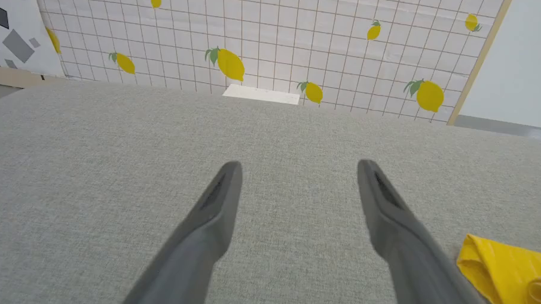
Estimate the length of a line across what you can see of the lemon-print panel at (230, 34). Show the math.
Real span ≈ 123.8 cm
Opposite edges: (56, 34), (494, 34)
Span in the image = 494 − 56 = 438 px
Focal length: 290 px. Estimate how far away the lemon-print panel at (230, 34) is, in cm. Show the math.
Distance from the camera = focal length × real span ÷ span in the image = 290 × 123.8 ÷ 438 = 82.0 cm
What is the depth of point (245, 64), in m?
0.852
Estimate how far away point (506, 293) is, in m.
0.164
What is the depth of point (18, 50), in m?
0.926
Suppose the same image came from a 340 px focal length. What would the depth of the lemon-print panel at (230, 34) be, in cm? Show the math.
Distance from the camera = focal length × real span ÷ span in the image = 340 × 123.8 ÷ 438 = 96.1 cm
